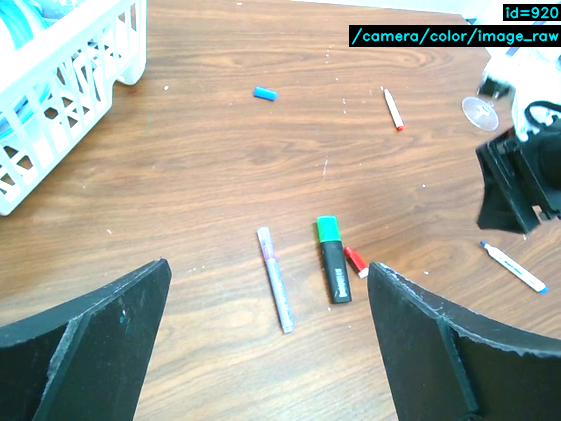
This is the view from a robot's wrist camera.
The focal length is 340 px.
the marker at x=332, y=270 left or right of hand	Right
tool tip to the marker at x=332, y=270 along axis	5.3 inches
